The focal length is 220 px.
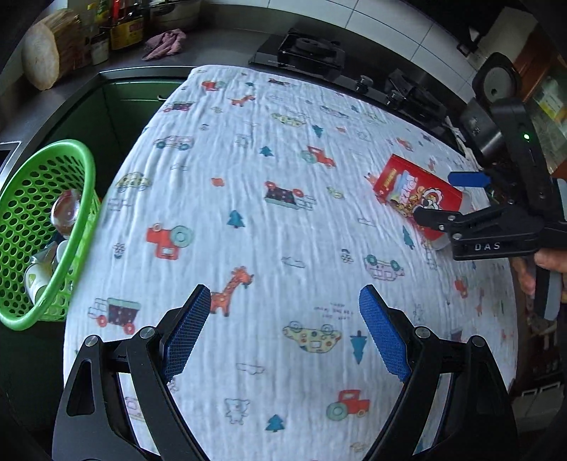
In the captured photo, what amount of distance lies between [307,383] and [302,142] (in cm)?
28.0

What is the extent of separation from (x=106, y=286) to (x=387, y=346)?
0.702 feet

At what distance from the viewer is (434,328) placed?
0.20 meters

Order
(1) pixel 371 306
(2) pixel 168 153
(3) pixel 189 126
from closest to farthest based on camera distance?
(1) pixel 371 306 → (2) pixel 168 153 → (3) pixel 189 126

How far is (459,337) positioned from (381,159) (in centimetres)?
29.5

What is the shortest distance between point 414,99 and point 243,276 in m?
0.79

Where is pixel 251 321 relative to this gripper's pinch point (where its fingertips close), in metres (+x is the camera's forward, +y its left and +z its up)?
(0.035, 0.028, -0.041)

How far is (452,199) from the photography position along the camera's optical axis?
0.19m

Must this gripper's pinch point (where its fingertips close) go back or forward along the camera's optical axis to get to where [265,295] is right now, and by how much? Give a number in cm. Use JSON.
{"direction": "forward", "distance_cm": 4.9}

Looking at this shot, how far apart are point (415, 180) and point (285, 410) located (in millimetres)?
265

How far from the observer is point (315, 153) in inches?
10.88

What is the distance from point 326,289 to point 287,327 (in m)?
0.05

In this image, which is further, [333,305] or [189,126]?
[189,126]

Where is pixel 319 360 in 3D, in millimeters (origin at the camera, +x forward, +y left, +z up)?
(162, -29, -113)

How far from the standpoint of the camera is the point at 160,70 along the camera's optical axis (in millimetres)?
361

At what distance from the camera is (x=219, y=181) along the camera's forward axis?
0.22m

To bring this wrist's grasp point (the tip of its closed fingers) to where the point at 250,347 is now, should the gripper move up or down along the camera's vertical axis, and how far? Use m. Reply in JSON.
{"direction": "down", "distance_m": 0.060}

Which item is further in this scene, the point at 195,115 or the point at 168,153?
the point at 195,115

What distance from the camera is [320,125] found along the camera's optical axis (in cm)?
31.3

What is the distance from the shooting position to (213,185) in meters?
0.22

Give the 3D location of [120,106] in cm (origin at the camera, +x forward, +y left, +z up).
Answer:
(43.1, 49.2, 36.5)

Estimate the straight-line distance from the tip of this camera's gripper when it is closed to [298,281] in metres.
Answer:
0.06

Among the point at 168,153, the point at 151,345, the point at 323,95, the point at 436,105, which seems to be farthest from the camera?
the point at 436,105

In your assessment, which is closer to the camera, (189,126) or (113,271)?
(113,271)

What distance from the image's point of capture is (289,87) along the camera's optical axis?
1.174 feet

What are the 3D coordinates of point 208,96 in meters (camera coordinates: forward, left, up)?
(0.290, 0.124, 0.214)

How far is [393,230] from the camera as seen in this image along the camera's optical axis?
0.817 ft
